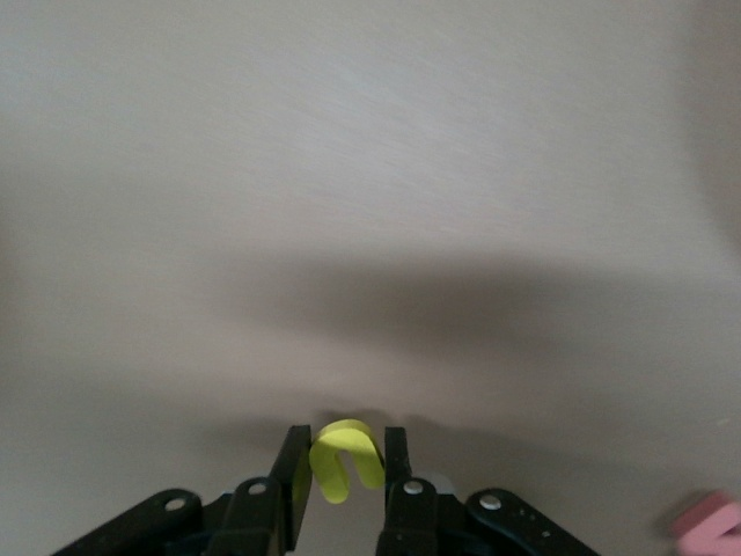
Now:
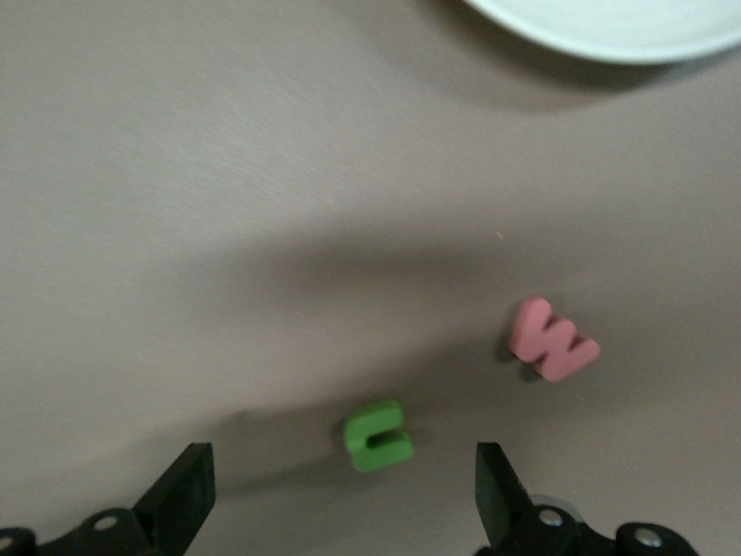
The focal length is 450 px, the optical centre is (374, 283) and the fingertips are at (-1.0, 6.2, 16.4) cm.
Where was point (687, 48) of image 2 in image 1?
out of view
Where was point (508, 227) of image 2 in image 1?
[735, 421]
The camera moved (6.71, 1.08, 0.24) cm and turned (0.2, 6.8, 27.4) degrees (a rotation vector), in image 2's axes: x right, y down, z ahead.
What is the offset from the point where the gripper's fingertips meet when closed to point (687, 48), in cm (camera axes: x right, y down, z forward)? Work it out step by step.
In image 1: out of view, so can't triangulate
Depth: about 14.9 cm
Right of the camera: about 10.5 cm
Down from the camera: about -7.9 cm
Offset = (right, down, depth) - fingertips = (10.5, -7.9, 14.9) - (-1.0, 6.2, 16.4) = (11.5, -14.1, -1.5) cm
Between the fingers? no
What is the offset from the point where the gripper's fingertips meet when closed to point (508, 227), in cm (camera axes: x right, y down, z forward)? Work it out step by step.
In image 1: (735, 421)
Lens distortion: small
Without the rotation = (735, 421) rotated by (-0.2, -6.8, -27.4) degrees = (677, 256)
Parallax in x = 677 - 508 = 169 px
Pixels from centre = 677 - 374 = 303 px
Depth = (focal length * move right - pixels from centre * move ahead) / parallax = (450 * 6.71 - 303 * 0.24) / 169 = (3019.5 - 72.72) / 169 = 2946.78 / 169 = 17.4 cm
Right of the camera = (x - centre x) * depth / focal length = (508 - 374) * 17.4 / 450 = 5.2 cm
Down from the camera = (y - centre y) * depth / focal length = (227 - 283) * 17.4 / 450 = -2.2 cm
Offset = (right, down, depth) - fingertips = (5.2, -2.2, 17.4) - (-1.0, 6.2, 16.4) = (6.2, -8.4, 1.0) cm
Between the fingers? no
